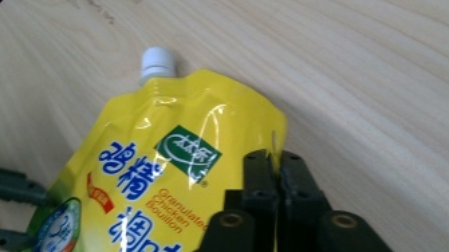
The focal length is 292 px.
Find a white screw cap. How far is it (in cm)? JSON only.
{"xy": [159, 62], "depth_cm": 17.0}
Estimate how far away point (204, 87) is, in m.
0.161
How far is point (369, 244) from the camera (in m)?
0.062
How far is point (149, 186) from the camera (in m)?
0.145
